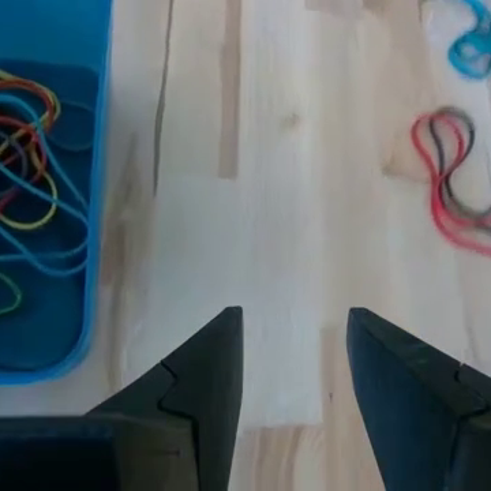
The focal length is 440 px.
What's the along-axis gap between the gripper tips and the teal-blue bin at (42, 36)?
15.9 cm in the pointing direction.
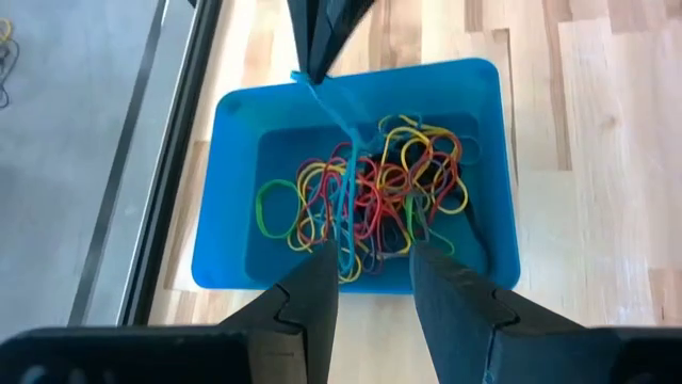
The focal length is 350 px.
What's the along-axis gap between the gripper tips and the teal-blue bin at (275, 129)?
29.5 cm in the pointing direction.
